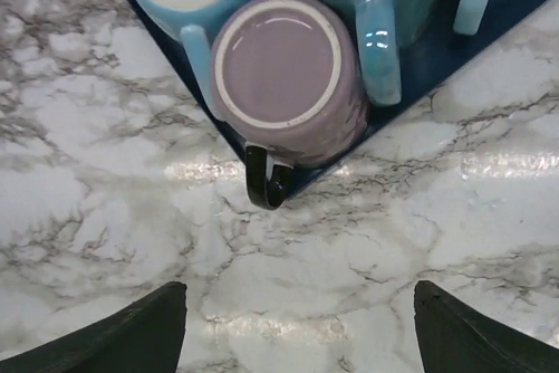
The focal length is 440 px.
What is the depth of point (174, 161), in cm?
34.7
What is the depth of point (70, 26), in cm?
35.7
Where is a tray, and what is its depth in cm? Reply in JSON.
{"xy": [441, 51], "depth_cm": 29.9}
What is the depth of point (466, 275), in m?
0.309
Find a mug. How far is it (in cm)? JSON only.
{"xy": [287, 87], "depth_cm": 23.5}
